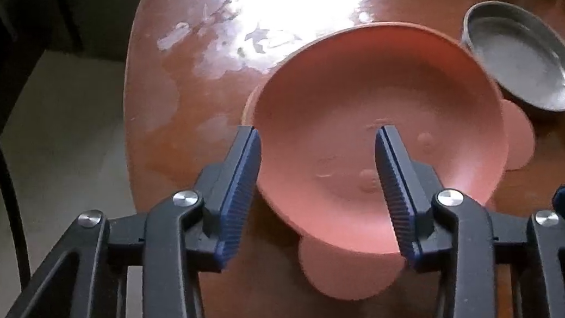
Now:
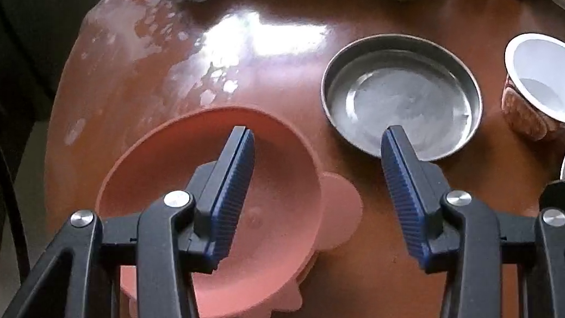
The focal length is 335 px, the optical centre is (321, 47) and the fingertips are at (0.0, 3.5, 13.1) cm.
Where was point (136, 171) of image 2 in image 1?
[298, 79]
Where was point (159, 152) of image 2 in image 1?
[324, 62]
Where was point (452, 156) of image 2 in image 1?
[559, 116]
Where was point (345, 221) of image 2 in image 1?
[524, 146]
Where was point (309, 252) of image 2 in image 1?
[504, 171]
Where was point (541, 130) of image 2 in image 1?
out of view
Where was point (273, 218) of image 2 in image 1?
[448, 144]
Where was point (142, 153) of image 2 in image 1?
[308, 59]
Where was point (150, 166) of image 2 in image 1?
[312, 76]
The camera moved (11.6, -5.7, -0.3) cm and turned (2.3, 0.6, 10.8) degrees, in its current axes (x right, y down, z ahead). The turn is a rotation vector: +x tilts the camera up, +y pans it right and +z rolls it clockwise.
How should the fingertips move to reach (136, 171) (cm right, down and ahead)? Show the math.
Match in image 1: (298, 79)
Lens distortion: too large to triangulate
Estimated depth ~ 19.6 cm
Right of the camera ~ -12.9 cm
Down from the camera ~ 8.6 cm
From the fingertips = (right, down, depth) - fingertips = (-12.9, 8.6, 19.6) - (0.0, 3.5, 13.1) = (-12.9, 5.1, 6.5) cm
Between the fingers? no
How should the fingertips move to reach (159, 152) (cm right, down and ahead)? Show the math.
Match in image 1: (324, 62)
Lens distortion: too large to triangulate
Estimated depth ~ 20.9 cm
Right of the camera ~ -11.5 cm
Down from the camera ~ 7.4 cm
From the fingertips = (right, down, depth) - fingertips = (-11.5, 7.4, 20.9) - (0.0, 3.5, 13.1) = (-11.5, 3.9, 7.8) cm
Between the fingers? no
